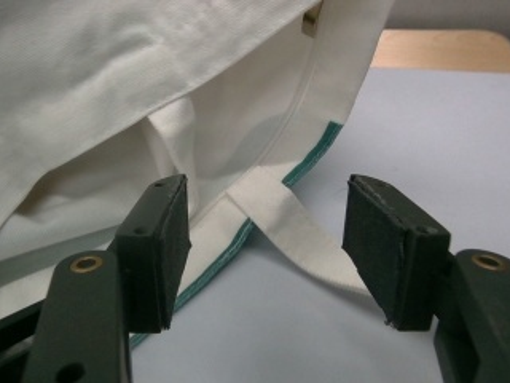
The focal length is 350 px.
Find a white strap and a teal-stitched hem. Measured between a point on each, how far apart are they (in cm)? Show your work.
White strap: at (266, 200), depth ≈ 17.0 cm
Teal-stitched hem: at (333, 128), depth ≈ 17.3 cm
Gap in the image plane ≈ 4.9 cm
Depth gap = 17.3 − 17.0 = 0.3 cm
Distance = √(gap in the image plane² + depth gap²) = √(4.9² + 0.3²) = 4.9 cm
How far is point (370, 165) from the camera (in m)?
0.20
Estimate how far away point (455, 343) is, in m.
0.07
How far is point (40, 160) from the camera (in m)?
0.15
